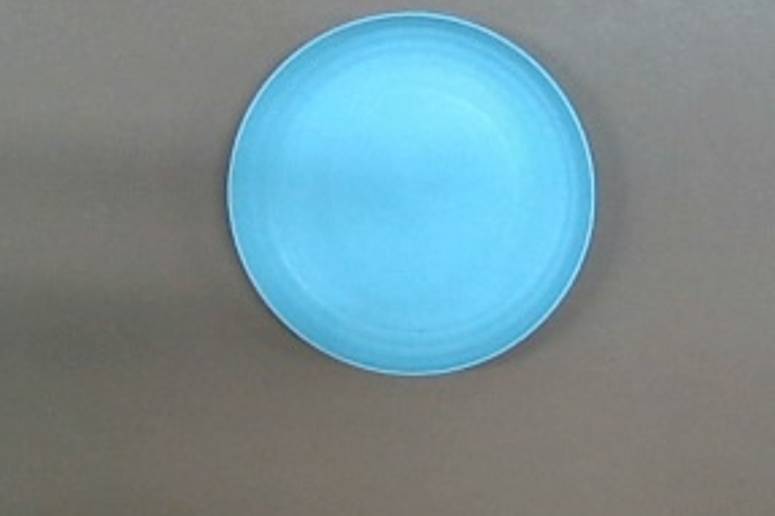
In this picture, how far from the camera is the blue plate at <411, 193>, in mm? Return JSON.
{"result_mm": 589}

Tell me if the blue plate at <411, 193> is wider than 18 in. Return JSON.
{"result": false}

